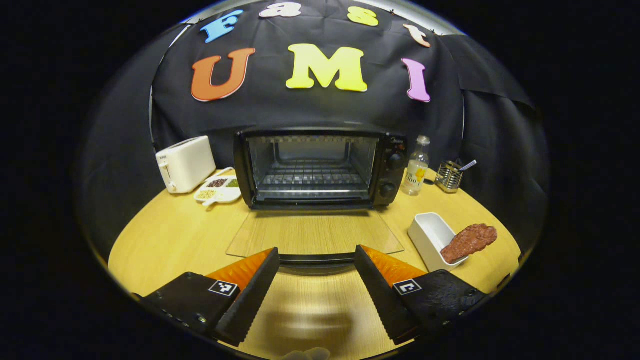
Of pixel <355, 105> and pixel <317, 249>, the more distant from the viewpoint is pixel <355, 105>.
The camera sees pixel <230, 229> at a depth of 0.275 metres.
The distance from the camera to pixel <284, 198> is 0.320 metres.
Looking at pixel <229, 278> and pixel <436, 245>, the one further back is pixel <436, 245>.
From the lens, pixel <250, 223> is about 0.297 metres away.
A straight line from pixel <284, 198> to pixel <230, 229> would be 0.136 metres long.
